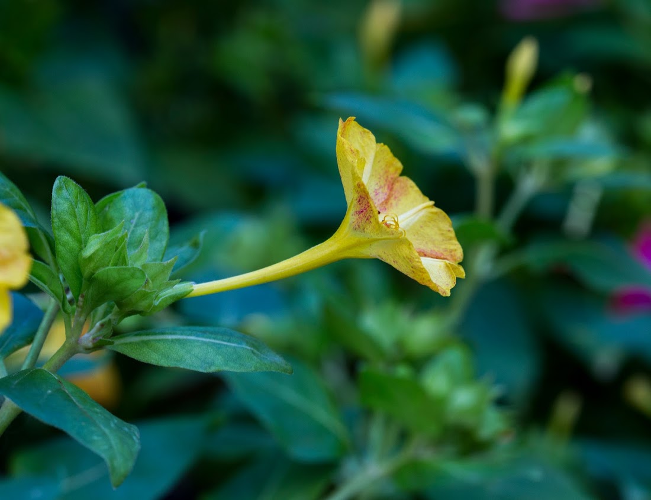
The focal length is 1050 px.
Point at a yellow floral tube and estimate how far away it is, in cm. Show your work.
Pixel: (373, 223)
Endpoints: (187, 296), (443, 212)
Size in pixels = √((443 - 187)² + (296 - 212)²) = 269 px
Actual size ≈ 4.7 cm
Depth = focal length × actual size / size in pixels = 1050 × 4.7 / 269 = 18.3 cm
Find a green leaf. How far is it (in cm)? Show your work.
Pixel: (199, 350)
Endpoints: (110, 339), (290, 366)
Size in pixels = √((290 - 110)² + (366 - 339)²) = 182 px
Actual size ≈ 3.1 cm
Depth = focal length × actual size / size in pixels = 1050 × 3.1 / 182 = 17.9 cm
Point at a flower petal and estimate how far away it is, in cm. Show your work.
Pixel: (365, 161)
Endpoints: (339, 119), (386, 196)
Size in pixels = √((386 - 339)² + (196 - 119)²) = 90 px
Actual size ≈ 1.6 cm
Depth = focal length × actual size / size in pixels = 1050 × 1.6 / 90 = 18.7 cm
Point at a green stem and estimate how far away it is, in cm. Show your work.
Pixel: (41, 335)
Endpoints: (26, 369), (56, 300)
Size in pixels = √((56 - 26)² + (369 - 300)²) = 75 px
Actual size ≈ 1.3 cm
Depth = focal length × actual size / size in pixels = 1050 × 1.3 / 75 = 18.2 cm
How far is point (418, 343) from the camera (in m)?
0.275
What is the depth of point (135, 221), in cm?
19.2
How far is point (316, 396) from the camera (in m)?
0.268
